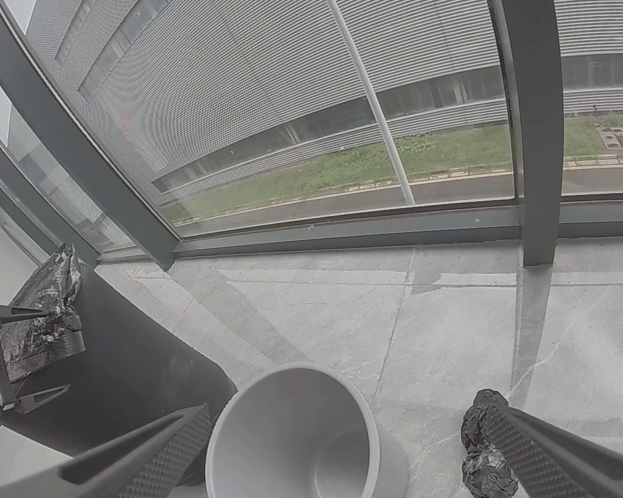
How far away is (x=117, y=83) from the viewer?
2.572 ft

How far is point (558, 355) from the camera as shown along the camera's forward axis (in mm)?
383

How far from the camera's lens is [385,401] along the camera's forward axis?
495mm

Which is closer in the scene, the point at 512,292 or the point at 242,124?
the point at 512,292

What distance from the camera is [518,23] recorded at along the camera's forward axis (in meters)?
0.258

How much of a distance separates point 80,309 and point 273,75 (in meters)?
0.584

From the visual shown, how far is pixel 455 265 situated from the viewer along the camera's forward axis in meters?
0.625

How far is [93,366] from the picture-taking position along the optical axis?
1.221 feet

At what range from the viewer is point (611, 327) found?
0.351 meters

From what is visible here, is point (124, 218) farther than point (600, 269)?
Yes

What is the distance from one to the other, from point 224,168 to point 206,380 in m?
0.624

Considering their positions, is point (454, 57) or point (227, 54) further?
point (227, 54)

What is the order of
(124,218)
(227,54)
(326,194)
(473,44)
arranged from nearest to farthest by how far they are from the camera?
(473,44) < (227,54) < (326,194) < (124,218)

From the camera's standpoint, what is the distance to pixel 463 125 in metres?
0.531

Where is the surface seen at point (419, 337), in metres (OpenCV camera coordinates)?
(0.213, 0.176, 0.550)

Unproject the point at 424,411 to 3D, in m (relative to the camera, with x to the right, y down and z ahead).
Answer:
(0.192, 0.281, 0.446)

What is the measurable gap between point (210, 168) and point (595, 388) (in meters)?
1.107

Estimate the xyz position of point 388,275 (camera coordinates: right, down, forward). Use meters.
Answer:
(0.187, 0.064, 0.700)

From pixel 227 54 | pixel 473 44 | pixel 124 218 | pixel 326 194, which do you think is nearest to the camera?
pixel 473 44

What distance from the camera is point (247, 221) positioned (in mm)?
1086

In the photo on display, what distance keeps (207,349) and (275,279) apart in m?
0.292

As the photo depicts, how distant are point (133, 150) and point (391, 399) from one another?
1153 millimetres

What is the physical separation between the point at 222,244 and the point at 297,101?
66.6cm
